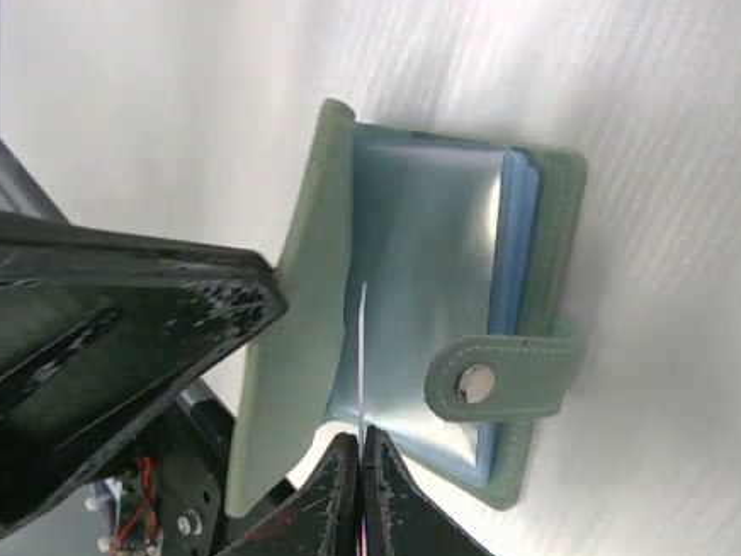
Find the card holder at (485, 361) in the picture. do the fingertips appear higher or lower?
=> lower
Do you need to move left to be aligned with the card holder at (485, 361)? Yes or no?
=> no
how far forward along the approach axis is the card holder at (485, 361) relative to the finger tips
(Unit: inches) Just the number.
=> 0.6
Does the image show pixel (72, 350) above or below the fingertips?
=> above
